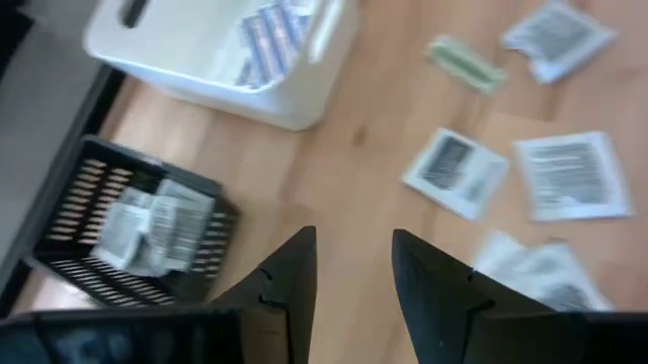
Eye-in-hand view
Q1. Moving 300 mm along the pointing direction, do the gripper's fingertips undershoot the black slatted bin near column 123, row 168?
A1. No.

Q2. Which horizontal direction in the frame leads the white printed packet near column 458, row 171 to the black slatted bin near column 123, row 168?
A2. left

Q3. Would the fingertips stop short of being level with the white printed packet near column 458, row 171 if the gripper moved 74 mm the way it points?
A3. Yes.

